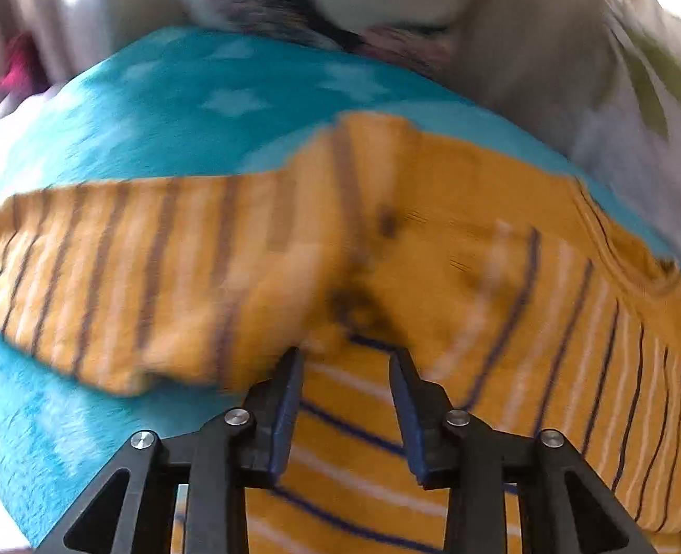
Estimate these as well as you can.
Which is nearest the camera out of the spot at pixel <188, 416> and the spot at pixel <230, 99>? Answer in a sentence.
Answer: In this photo, of the spot at pixel <188, 416> and the spot at pixel <230, 99>, the one closer to the camera is the spot at pixel <188, 416>.
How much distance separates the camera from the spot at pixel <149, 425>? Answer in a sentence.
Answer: The estimated depth of the spot at pixel <149, 425> from the camera is 125 mm.
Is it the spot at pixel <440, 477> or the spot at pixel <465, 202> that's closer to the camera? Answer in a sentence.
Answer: Of the spot at pixel <440, 477> and the spot at pixel <465, 202>, the one in front from the camera's view is the spot at pixel <440, 477>.
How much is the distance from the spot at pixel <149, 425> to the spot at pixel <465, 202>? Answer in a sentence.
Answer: The segment joining the spot at pixel <149, 425> and the spot at pixel <465, 202> has a length of 207 mm.
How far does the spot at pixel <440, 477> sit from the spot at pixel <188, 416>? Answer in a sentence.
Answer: The Euclidean distance from the spot at pixel <188, 416> to the spot at pixel <440, 477> measures 117 mm.
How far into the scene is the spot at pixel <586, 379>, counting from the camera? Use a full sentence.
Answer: The camera's distance to the spot at pixel <586, 379> comes out to 136 mm.
